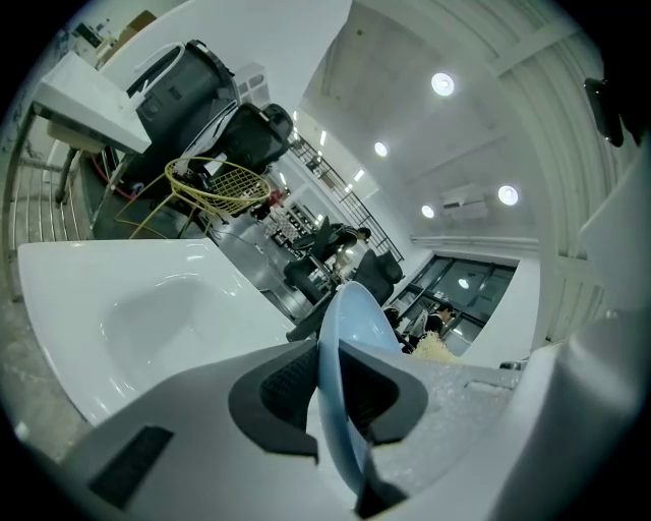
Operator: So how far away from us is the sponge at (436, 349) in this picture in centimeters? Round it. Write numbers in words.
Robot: Twelve centimetres
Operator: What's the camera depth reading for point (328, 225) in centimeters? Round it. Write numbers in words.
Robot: One hundred thirty-five centimetres
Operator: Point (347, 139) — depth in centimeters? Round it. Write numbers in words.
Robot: Five hundred four centimetres
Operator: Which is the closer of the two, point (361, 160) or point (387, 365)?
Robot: Point (387, 365)
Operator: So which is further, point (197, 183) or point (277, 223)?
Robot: Point (277, 223)
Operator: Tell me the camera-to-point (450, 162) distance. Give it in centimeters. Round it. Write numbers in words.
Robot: Three hundred twenty-eight centimetres
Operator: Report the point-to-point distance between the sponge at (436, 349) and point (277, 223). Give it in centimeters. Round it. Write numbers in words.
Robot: Four hundred seventy-two centimetres
